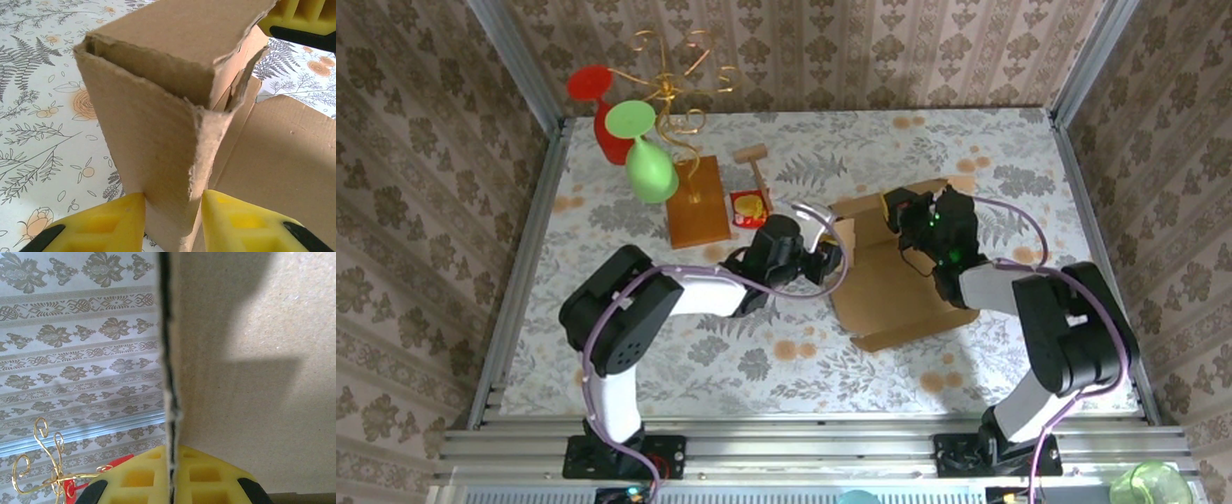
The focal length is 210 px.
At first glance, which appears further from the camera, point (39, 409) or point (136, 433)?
point (136, 433)

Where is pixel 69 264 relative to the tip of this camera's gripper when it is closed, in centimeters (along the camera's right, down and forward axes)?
(-17.1, -22.8, 25.1)

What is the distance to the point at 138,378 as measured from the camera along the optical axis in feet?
2.194

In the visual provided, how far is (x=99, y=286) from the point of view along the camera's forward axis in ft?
1.275

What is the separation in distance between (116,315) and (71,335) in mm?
116

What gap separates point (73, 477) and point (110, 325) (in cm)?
33.0

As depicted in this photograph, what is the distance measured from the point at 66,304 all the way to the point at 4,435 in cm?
63.5

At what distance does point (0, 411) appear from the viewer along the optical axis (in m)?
0.622

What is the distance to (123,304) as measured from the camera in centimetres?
43.4

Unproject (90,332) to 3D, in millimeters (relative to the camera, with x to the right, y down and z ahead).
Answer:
(-182, -105, 472)

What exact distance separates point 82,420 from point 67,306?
20.76 inches

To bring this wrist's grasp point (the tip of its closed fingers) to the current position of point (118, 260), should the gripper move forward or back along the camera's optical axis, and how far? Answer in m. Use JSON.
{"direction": "forward", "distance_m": 0.265}

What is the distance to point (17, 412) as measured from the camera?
2.123 feet

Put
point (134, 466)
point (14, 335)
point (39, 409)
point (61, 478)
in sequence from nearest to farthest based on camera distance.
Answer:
point (134, 466)
point (61, 478)
point (14, 335)
point (39, 409)

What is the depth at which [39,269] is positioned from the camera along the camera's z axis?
340 mm

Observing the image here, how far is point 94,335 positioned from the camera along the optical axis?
482 millimetres

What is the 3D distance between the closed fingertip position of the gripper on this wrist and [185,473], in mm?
26

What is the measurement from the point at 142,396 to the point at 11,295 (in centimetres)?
49.9

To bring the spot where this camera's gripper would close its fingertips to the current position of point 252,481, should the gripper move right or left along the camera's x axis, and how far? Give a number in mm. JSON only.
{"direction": "right", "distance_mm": 24}

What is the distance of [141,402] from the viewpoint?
809 millimetres

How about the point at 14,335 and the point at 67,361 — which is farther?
the point at 67,361

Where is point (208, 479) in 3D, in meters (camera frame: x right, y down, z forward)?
(0.014, 0.036, 0.072)

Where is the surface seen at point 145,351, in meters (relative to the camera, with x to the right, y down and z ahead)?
(-0.067, -0.072, 0.573)

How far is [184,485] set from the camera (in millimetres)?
61

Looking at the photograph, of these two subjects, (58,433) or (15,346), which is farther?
(58,433)

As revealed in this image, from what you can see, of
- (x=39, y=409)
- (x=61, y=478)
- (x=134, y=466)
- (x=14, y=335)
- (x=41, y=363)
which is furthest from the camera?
(x=39, y=409)
